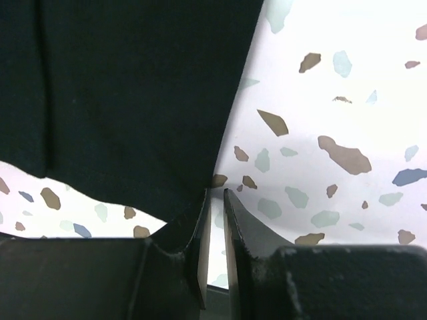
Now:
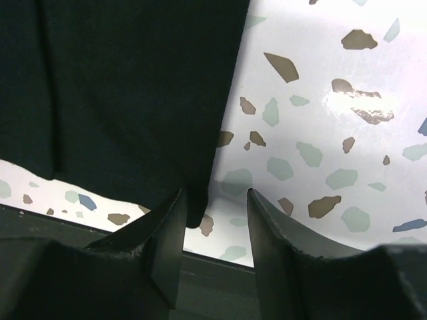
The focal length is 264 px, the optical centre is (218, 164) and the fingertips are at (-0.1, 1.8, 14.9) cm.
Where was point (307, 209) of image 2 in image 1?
[294, 243]
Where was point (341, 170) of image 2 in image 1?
[325, 211]
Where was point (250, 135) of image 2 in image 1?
[243, 178]
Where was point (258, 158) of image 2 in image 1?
[250, 198]
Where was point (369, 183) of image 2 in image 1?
[350, 223]
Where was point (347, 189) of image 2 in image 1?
[330, 227]
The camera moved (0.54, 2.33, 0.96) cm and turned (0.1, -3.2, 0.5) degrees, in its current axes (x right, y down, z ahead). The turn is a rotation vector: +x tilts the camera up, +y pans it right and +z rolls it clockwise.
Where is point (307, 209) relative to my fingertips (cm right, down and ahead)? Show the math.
Same point in image 1: (294, 243)
Lens distortion: small
With the camera's turn undone = (294, 243) rotated by (-0.1, 3.2, -0.5) degrees = (311, 244)
Disparity in y = 244 - 209 = 35 px
Pixels from centre = 244 - 164 = 80 px
Depth = (focal length * move down - pixels from centre * move ahead) / disparity = (264 * 2.33 - 80 * 0.96) / 35 = (615.12 - 76.8) / 35 = 538.32 / 35 = 15.4 cm
Right of the camera = (x - centre x) * depth / focal length = (307 - 218) * 15.4 / 264 = 5.2 cm
Down from the camera = (y - centre y) * depth / focal length = (209 - 164) * 15.4 / 264 = 2.6 cm
From the fingertips = (right, down, depth) - fingertips = (5.2, 2.6, 15.4) - (-0.1, 1.8, 14.9) = (5.3, 0.8, 0.5) cm
If I closed now, would that point be between the fingertips? no
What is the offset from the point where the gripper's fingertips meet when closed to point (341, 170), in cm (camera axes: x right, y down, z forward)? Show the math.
Same point in image 1: (325, 211)
Lens distortion: small
With the camera's turn undone = (325, 211) rotated by (-0.1, 3.2, -0.5) degrees = (343, 212)
Disparity in y = 212 - 170 = 42 px
Pixels from centre = 212 - 164 = 48 px
Depth = (focal length * move down - pixels from centre * move ahead) / disparity = (264 * 2.33 - 48 * 0.96) / 42 = (615.12 - 46.08) / 42 = 569.04 / 42 = 13.5 cm
Right of the camera = (x - centre x) * depth / focal length = (341 - 218) * 13.5 / 264 = 6.3 cm
Down from the camera = (y - centre y) * depth / focal length = (170 - 164) * 13.5 / 264 = 0.3 cm
From the fingertips = (right, down, depth) - fingertips = (6.3, 0.3, 13.5) - (-0.1, 1.8, 14.9) = (6.4, -1.5, -1.4) cm
If I closed now, would that point be between the fingertips? no
